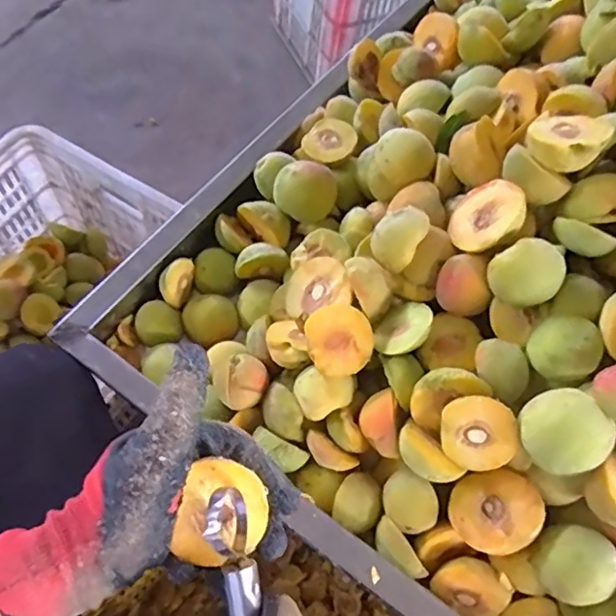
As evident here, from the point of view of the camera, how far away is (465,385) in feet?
1.468

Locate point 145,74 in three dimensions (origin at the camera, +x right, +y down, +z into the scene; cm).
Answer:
(-37.7, -53.9, 133.8)

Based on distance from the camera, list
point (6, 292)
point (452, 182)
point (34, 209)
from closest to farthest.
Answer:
point (452, 182)
point (6, 292)
point (34, 209)

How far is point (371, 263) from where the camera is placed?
0.495 m

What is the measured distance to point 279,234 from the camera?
60.3 cm

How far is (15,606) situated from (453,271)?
0.392 meters

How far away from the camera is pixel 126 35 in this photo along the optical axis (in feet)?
4.552

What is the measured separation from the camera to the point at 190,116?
129.7 cm

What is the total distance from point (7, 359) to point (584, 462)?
45.8cm

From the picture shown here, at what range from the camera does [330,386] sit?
47.9 centimetres

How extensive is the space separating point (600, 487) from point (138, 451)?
0.329 metres

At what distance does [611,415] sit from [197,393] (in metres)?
0.288

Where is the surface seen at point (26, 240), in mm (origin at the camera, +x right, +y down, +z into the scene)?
(-481, -115, 953)

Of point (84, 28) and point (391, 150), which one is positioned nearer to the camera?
point (391, 150)

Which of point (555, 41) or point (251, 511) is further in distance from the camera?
point (555, 41)

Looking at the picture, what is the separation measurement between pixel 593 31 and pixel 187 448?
0.562 metres

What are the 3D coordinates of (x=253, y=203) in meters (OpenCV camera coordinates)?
(-0.058, -0.109, 0.605)

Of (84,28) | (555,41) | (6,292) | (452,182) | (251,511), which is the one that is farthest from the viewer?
(84,28)

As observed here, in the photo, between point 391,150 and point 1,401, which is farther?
point 391,150

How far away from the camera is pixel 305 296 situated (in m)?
0.525

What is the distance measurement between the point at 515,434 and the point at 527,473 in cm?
4.1

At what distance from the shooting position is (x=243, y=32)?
141.3 cm

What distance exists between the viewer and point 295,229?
2.042ft
